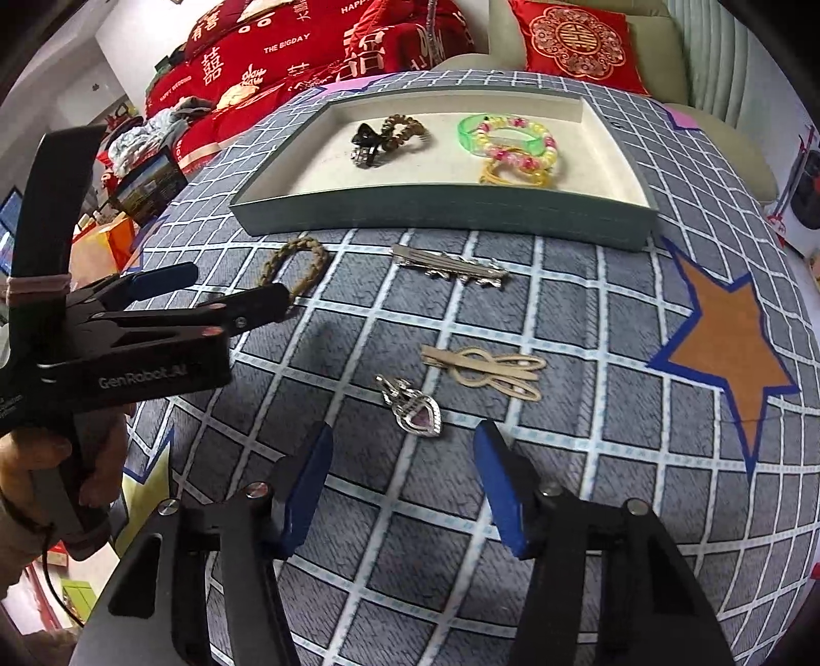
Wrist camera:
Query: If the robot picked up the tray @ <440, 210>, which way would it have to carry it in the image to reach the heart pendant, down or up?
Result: down
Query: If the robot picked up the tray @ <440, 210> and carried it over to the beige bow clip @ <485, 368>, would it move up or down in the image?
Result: down
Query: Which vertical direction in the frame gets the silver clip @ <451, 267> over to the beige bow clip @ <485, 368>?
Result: down
